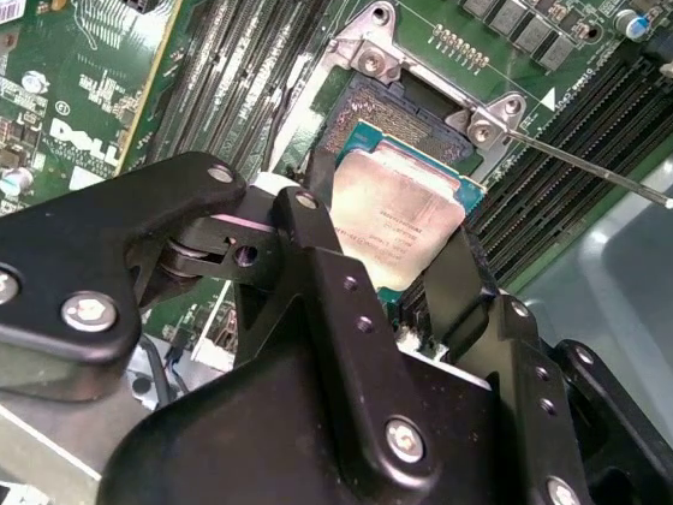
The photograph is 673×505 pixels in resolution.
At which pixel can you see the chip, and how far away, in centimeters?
(392, 230), 14.7 centimeters

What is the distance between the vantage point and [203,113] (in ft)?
0.562

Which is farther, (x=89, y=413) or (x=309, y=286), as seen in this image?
(x=309, y=286)

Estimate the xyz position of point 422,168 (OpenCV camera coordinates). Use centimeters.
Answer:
(2.5, -2.5, 13.9)

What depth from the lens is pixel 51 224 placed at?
7.2 cm

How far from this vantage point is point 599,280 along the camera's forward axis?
18.3 centimetres

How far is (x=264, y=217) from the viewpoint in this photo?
108 millimetres

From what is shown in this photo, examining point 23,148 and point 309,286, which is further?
point 23,148

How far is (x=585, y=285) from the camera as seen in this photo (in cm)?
18.7

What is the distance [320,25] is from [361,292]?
105 mm

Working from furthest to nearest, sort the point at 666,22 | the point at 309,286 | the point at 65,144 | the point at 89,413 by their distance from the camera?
the point at 65,144
the point at 666,22
the point at 309,286
the point at 89,413

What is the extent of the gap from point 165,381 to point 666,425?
19.9 cm

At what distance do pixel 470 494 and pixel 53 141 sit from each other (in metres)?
0.190

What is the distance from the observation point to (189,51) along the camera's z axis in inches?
6.20

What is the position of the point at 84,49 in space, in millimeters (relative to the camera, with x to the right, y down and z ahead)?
(-86, -69, 163)

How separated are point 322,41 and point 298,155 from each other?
0.042 m

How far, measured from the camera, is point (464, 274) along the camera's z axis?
136 millimetres

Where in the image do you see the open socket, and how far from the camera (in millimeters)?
[388, 122], 170 millimeters

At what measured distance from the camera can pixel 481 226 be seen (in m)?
0.195
